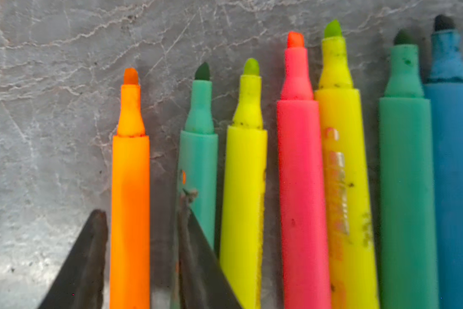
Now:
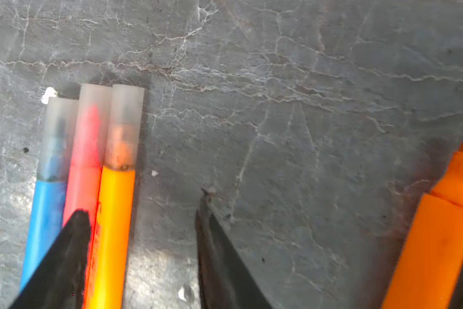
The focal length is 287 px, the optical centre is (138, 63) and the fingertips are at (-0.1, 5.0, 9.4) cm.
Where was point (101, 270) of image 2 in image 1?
out of view
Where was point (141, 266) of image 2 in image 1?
out of view
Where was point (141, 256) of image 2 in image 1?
out of view
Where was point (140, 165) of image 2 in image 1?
out of view
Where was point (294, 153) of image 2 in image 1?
[10, 153]
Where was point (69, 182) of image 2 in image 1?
out of view
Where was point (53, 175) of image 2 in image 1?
out of view
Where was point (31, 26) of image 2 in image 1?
out of view
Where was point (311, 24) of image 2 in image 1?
out of view
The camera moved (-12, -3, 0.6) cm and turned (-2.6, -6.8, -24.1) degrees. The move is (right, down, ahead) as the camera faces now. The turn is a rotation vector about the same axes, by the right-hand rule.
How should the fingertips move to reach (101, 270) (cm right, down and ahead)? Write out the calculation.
Match in image 1: out of view, so can't triangulate
Depth by eye ≈ 12.1 cm
Right of the camera ≈ -1.6 cm
Down from the camera ≈ 8.2 cm
Offset = (right, down, depth) − fingertips = (-1.6, 8.2, 12.1) − (-0.1, 5.0, 9.4) = (-1.5, 3.2, 2.7) cm
Would the fingertips close on that exact spot? no
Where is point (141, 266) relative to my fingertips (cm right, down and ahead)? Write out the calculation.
Match in image 1: out of view, so can't triangulate
Depth by eye ≈ 13.1 cm
Right of the camera ≈ 0.1 cm
Down from the camera ≈ 8.7 cm
Offset = (right, down, depth) − fingertips = (0.1, 8.7, 13.1) − (-0.1, 5.0, 9.4) = (0.2, 3.7, 3.7) cm
Would the fingertips close on that exact spot? no
